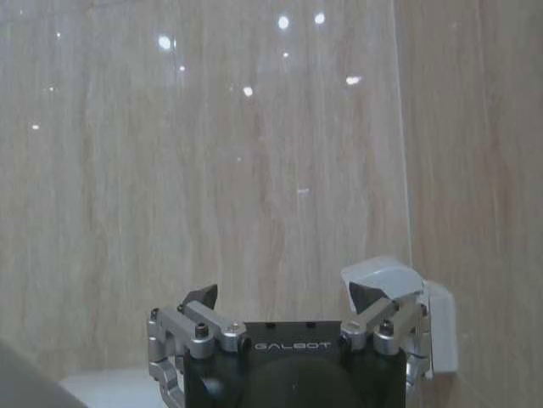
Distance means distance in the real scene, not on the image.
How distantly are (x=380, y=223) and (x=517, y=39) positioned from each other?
0.31 m

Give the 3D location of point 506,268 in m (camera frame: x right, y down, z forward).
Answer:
(0.246, 0.046, 0.293)

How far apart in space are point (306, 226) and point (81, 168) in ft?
1.76

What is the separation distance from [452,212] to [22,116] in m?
0.94

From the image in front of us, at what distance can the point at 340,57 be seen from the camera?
1.889 ft

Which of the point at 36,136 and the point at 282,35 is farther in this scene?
the point at 36,136

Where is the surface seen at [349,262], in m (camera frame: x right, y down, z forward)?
(0.146, 0.076, 0.543)

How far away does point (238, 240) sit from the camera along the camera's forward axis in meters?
0.57

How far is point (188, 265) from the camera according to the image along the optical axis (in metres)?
0.59

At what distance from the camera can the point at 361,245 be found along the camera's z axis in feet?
1.78

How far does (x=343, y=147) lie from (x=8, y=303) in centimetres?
80.8

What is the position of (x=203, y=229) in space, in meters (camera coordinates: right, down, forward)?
(-0.154, 0.031, 0.588)

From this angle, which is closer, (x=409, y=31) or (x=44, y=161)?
(x=409, y=31)

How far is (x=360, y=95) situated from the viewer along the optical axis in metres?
0.56

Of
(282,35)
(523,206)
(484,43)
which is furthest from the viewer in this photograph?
(282,35)

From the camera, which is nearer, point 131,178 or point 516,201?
point 516,201

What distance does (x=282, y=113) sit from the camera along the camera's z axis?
1.915 feet

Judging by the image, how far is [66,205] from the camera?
0.64 metres

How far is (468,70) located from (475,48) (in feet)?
0.07

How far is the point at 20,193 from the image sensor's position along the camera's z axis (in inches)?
25.95

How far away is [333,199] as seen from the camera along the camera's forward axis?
0.56 meters

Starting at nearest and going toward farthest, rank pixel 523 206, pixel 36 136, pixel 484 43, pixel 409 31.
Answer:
1. pixel 523 206
2. pixel 484 43
3. pixel 409 31
4. pixel 36 136
